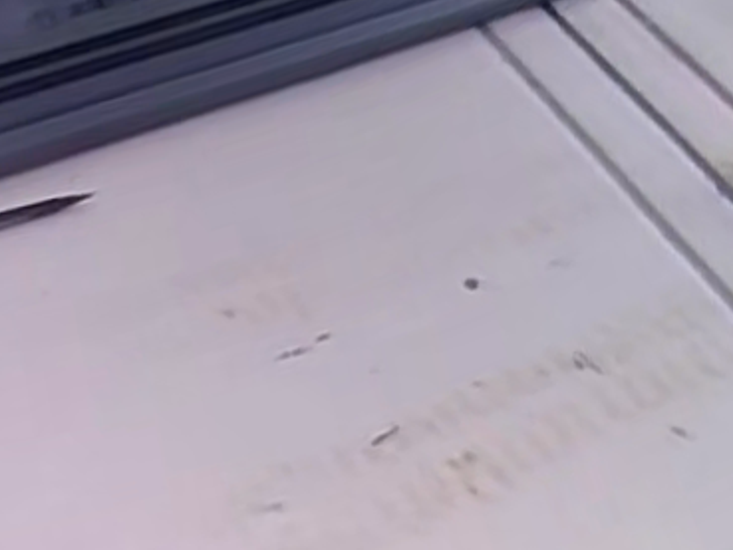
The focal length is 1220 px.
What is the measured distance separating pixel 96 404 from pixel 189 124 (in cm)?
21.9

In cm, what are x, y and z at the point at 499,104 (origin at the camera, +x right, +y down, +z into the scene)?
(8.5, -11.0, 80.9)

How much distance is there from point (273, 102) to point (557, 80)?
0.191m

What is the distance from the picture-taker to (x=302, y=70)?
0.813 m

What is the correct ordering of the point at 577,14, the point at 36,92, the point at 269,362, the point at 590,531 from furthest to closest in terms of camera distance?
the point at 577,14, the point at 36,92, the point at 269,362, the point at 590,531

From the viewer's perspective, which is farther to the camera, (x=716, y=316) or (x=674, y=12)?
(x=674, y=12)

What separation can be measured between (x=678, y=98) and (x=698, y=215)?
0.109 meters

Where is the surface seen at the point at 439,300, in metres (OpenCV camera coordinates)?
(0.041, 0.015, 0.685)

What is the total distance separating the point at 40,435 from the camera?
2.025 feet

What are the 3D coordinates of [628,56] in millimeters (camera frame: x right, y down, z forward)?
(175, -146, 849)

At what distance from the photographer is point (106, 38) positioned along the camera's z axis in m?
0.792

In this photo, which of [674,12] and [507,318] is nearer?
[507,318]

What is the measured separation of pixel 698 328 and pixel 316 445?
0.216 m

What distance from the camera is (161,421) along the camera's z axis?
0.622m

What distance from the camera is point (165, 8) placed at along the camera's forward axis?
823 millimetres

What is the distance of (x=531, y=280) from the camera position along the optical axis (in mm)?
696

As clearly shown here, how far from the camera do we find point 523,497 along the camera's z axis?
59.8 cm

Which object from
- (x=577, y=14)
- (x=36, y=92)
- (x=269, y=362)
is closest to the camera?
(x=269, y=362)

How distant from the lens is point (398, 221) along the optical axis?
722mm

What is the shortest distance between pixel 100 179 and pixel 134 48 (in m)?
0.106

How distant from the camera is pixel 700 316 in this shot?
669 mm

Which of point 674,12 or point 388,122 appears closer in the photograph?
point 388,122

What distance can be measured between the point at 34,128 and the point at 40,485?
252mm
